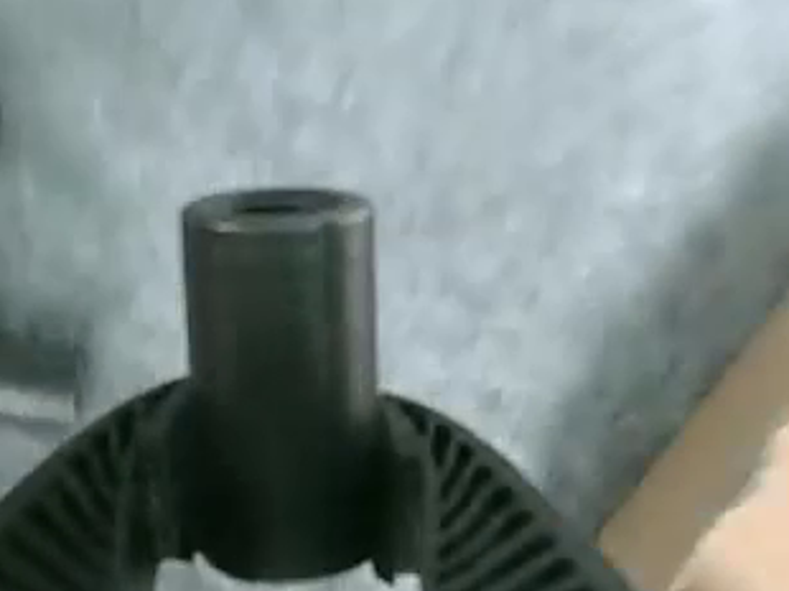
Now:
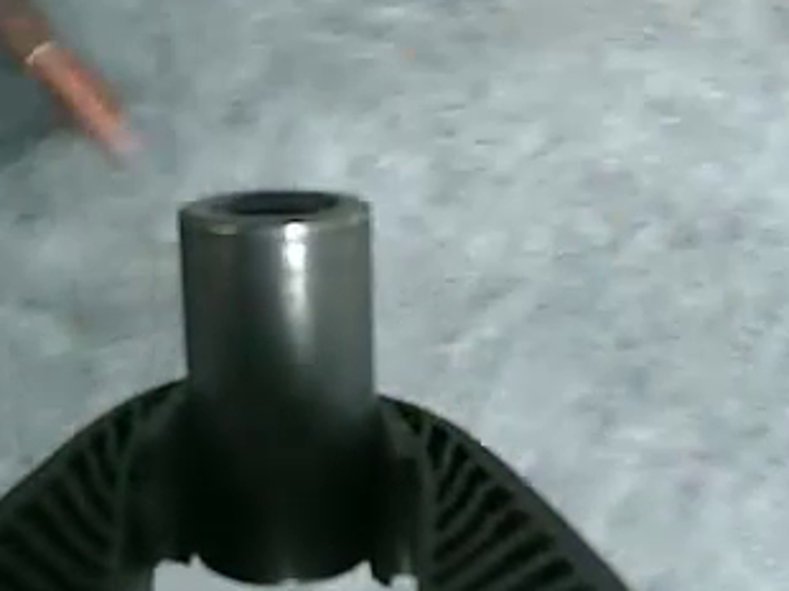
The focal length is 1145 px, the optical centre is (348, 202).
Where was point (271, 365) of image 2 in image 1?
moved
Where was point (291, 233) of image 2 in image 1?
moved
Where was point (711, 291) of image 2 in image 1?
out of view
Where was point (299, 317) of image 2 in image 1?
moved
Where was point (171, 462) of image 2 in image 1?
on the gripper
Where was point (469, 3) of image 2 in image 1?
out of view
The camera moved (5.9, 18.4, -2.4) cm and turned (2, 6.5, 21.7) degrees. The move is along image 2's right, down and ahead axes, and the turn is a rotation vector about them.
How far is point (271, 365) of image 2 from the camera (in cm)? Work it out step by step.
Match in image 1: it moved, so can't triangulate
Depth by eye ≈ 10.3 cm
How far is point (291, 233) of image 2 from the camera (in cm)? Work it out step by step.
Match in image 1: it moved, so can't triangulate
Depth by eye ≈ 10.1 cm
